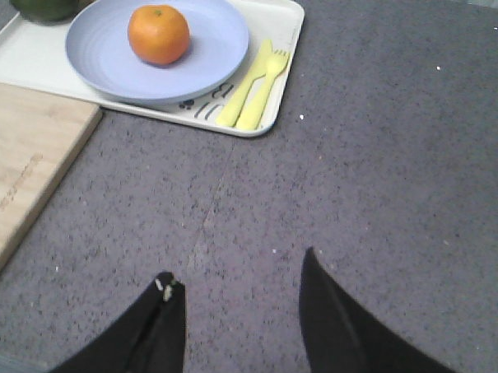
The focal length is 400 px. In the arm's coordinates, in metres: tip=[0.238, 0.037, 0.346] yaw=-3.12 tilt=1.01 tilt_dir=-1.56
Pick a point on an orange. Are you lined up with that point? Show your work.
Orange: pixel (159, 34)
Spot straight below the gripper: below the picture
Gap right in the picture ≈ -0.084 m
Gap up in the picture ≈ 0.376 m
Picture right, in the arm's axes = (cos(yaw), sin(yaw)) = (cos(-3.12), sin(-3.12)) = (-1.000, -0.022)
Picture up, in the arm's axes = (-sin(yaw), cos(yaw)) = (0.022, -1.000)
Move = gap right × picture right + gap up × picture up = -0.084 × (-1.000, -0.022) + 0.376 × (0.022, -1.000) = (0.092, -0.374) m
Goal = tip + move = (0.238, 0.037) + (0.092, -0.374) = (0.330, -0.337) m
Length of the move = √(0.092² + (-0.374)²) = 0.385 m
Lined up (within 0.02 m)? 0.385 ≥ 0.02, so no
